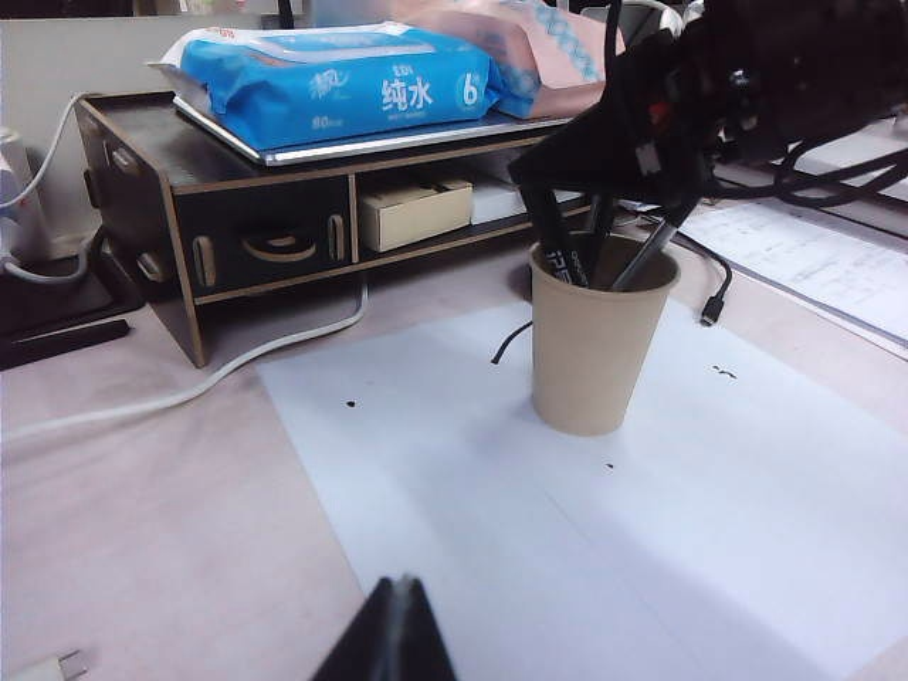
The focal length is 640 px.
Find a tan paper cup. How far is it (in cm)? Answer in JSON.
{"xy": [590, 334], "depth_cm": 31.1}
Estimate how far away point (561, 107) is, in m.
0.470
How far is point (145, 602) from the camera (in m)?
0.253
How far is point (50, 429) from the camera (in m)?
0.335
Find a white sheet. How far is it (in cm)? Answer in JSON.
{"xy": [735, 549], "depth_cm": 29.1}
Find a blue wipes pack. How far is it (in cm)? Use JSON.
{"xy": [281, 88], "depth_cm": 35.2}
